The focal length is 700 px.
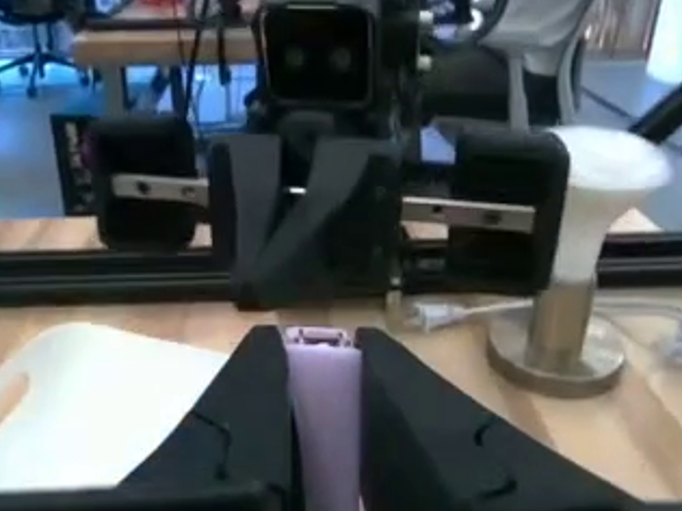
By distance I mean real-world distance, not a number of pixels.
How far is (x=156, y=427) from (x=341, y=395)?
1.240 feet

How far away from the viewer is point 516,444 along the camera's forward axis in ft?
0.233

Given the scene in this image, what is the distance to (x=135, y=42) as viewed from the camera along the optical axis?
1730mm

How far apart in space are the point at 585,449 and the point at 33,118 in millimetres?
4060

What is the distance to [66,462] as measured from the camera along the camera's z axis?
17.09 inches

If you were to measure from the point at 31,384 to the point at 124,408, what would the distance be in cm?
6.1

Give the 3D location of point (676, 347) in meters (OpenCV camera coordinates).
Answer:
(0.248, 0.068, 0.552)

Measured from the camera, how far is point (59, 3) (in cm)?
365.2

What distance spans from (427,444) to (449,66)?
1979 mm

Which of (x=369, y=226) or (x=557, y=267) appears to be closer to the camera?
(x=369, y=226)

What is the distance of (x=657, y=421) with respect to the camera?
0.501 metres

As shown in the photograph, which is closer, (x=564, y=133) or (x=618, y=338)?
(x=564, y=133)

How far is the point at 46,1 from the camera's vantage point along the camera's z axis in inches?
144.53

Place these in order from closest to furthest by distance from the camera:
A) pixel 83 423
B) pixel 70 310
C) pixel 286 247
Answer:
pixel 286 247
pixel 83 423
pixel 70 310

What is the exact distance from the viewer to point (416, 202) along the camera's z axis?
0.269m

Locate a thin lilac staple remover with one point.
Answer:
(321, 425)

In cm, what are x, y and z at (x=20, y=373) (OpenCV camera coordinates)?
(-19.7, 7.2, 41.3)

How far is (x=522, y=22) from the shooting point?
1.915 metres
